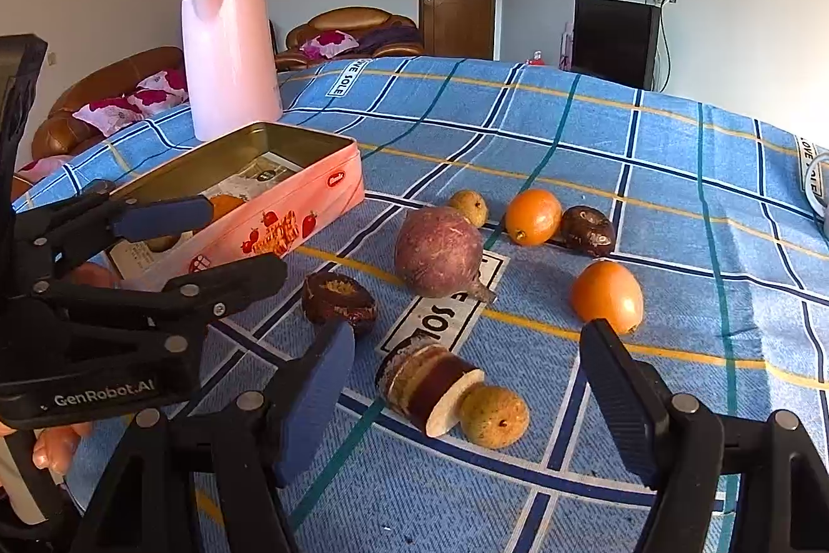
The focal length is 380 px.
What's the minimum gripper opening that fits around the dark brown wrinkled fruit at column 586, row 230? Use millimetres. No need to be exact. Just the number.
36
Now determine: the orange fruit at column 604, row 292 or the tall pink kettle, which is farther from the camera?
tall pink kettle
